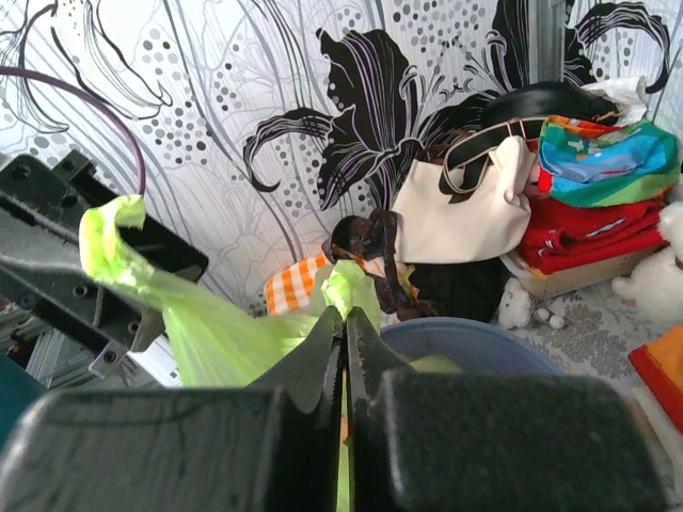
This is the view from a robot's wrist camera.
shallower of pixel (211, 21) and pixel (248, 283): pixel (211, 21)
dist pixel (509, 105) to pixel (575, 160): 15.4cm
pixel (509, 105) depth from viewpoint: 72.2cm
depth reading for pixel (446, 285): 72.2cm
estimated depth of pixel (432, 127): 83.3cm
pixel (562, 131) depth value: 66.0cm
